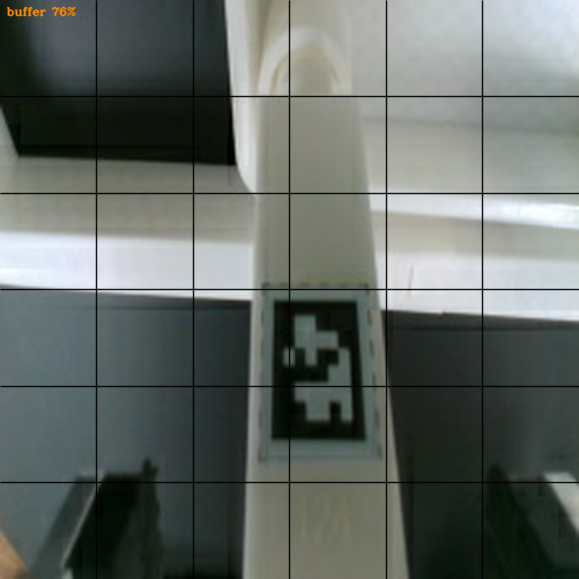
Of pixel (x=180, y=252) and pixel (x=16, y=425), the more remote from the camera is pixel (x=16, y=425).
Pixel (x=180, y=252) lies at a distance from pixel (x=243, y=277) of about 2.9 cm.
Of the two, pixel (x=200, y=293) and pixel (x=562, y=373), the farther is pixel (x=562, y=373).
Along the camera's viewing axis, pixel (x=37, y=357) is 27.5 cm out.
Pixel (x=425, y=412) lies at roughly 27.0 cm from the camera.
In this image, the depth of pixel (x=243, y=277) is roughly 18.2 cm.
